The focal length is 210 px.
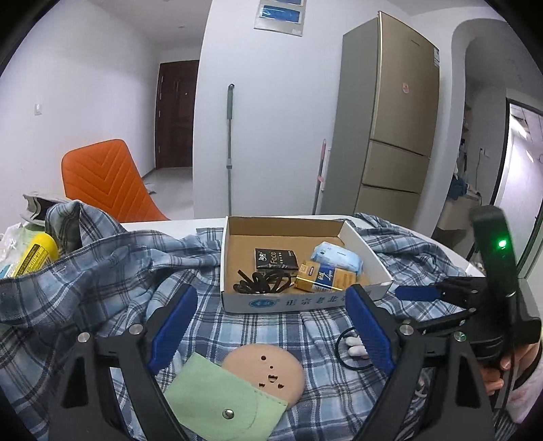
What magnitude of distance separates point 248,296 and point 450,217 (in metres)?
2.038

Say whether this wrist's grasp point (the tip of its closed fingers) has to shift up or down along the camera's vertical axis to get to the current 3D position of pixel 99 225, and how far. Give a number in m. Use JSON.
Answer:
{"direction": "up", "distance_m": 0.040}

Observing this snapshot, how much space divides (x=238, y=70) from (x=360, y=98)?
0.771m

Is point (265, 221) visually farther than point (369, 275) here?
Yes

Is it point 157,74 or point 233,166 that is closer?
point 233,166

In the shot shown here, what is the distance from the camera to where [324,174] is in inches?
58.46

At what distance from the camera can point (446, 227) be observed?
144.4 cm

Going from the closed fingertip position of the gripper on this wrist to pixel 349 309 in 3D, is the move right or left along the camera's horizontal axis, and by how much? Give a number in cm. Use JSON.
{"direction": "right", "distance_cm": 4.4}

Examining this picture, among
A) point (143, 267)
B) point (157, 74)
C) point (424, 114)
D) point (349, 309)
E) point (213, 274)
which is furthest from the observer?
point (157, 74)

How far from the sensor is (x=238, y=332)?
8.61 inches

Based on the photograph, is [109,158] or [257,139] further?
[257,139]

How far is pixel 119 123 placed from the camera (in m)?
1.920

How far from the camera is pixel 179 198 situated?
2.468 meters

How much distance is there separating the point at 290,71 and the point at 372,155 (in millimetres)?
779

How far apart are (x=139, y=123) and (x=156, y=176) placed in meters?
1.021

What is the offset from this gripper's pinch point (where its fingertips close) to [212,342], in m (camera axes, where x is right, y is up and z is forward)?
(-0.065, -0.090, 0.069)

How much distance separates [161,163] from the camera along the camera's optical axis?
3.538 metres

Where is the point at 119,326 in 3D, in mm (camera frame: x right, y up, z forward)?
(-172, -111, 171)

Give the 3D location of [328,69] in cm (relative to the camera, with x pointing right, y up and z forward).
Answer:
(39.3, 110.5, 109.3)

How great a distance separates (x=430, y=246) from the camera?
34.9 cm

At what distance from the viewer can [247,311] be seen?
0.790ft

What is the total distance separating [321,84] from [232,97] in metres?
0.612

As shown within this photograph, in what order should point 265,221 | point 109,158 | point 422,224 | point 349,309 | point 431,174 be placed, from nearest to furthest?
point 349,309
point 265,221
point 109,158
point 431,174
point 422,224

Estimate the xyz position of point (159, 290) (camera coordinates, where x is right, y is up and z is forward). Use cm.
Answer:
(-14.0, -7.7, 22.5)

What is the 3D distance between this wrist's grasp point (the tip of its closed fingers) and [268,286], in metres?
0.142

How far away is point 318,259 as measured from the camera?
0.325m

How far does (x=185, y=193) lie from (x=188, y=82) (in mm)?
2221
